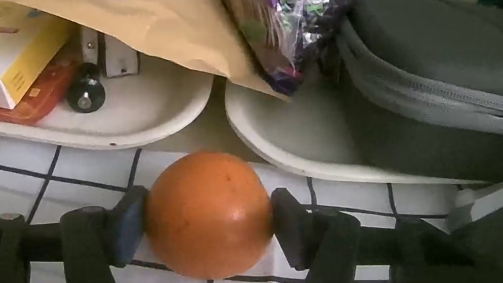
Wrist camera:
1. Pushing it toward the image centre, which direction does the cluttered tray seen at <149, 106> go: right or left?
right
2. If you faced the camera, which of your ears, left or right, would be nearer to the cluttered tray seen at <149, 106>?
right
